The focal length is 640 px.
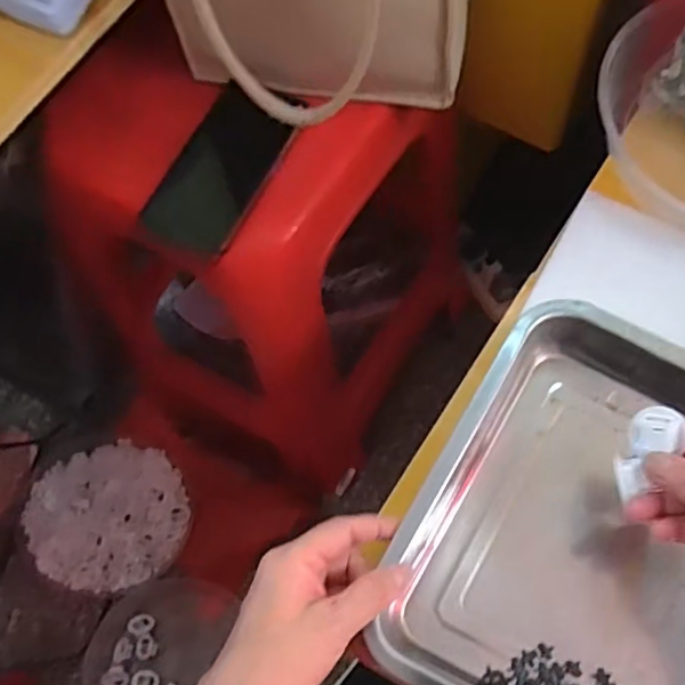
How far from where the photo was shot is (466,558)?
392 mm

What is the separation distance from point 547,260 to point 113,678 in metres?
0.833

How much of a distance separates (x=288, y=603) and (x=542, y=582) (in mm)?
171

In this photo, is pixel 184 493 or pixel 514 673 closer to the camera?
pixel 514 673

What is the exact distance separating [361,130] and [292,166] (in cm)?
8.5

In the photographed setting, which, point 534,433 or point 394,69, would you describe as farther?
point 394,69

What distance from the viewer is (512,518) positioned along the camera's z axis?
404 millimetres

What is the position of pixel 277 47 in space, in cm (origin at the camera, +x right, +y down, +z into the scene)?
(-4.2, -21.0, 55.9)

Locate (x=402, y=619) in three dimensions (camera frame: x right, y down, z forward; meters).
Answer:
(0.037, 0.173, 0.367)

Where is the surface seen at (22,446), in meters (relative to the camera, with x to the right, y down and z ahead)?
(-0.531, 0.194, 1.144)

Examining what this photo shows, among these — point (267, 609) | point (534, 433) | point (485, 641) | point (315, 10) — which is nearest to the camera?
point (267, 609)

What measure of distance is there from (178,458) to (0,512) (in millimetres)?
341

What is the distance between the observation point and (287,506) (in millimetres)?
972

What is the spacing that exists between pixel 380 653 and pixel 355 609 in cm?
3.7

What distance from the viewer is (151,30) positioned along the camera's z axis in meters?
0.659

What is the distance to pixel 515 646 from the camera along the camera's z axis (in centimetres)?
36.1

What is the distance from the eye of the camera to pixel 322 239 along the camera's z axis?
65.7 cm

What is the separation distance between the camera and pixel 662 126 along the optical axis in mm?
560

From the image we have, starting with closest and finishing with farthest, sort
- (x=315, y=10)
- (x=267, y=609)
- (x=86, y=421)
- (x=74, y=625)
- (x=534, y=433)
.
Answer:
(x=267, y=609) → (x=534, y=433) → (x=315, y=10) → (x=74, y=625) → (x=86, y=421)

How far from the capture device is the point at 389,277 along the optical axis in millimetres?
1165

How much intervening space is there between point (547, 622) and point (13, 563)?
94.2 centimetres

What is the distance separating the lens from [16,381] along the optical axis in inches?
46.48

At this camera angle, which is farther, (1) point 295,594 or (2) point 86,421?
(2) point 86,421
